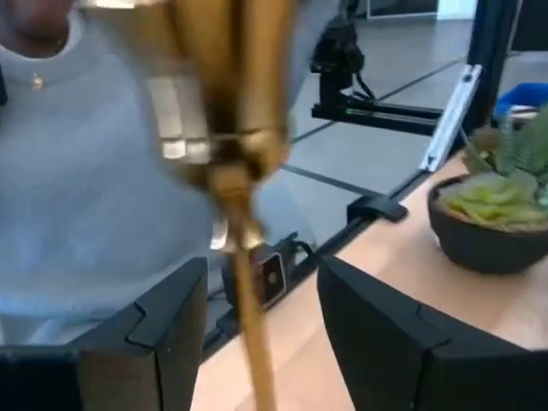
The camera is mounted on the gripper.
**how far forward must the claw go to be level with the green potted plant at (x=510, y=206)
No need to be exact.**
17 cm

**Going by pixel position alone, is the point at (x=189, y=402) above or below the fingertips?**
below

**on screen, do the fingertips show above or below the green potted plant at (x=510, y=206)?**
below

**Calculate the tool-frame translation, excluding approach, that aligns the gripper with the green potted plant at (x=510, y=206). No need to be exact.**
right: 21 cm, then down: 4 cm

